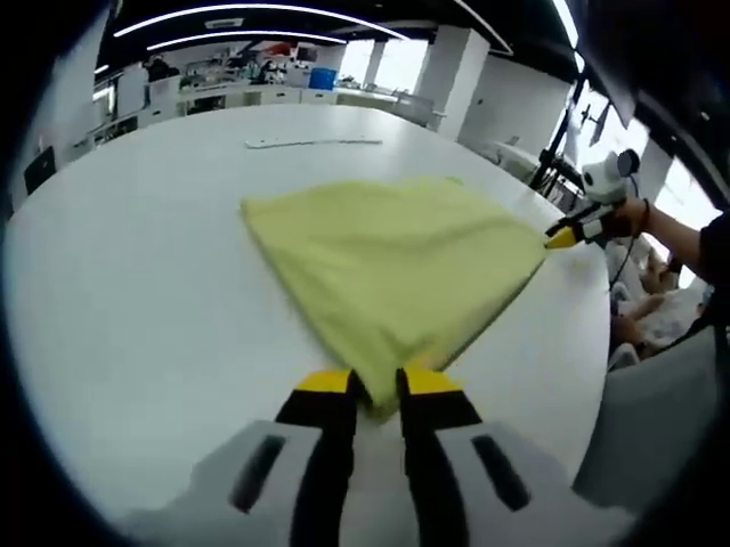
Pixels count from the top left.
The yellow garment at column 392, row 268 sits 18.1 cm from the camera.
The estimated depth of the thin pale strip at column 314, row 143 from the camera is 40.0 cm.
Measured point to point, the yellow garment at column 392, row 268 and the thin pale strip at column 314, row 143 are 34.7 cm apart.
